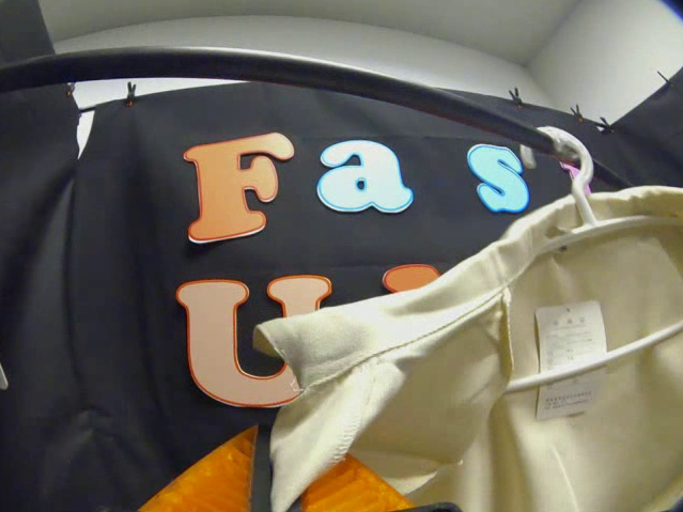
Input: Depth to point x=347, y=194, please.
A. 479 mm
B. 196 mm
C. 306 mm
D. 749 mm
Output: D.
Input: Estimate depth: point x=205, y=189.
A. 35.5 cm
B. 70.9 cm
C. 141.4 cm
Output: B.
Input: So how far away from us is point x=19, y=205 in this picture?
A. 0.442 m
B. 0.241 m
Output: A.
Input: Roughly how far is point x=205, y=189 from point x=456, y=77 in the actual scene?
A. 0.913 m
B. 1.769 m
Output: B.
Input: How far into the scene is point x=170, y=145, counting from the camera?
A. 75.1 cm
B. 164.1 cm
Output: A.
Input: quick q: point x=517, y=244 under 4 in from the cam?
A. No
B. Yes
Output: A.
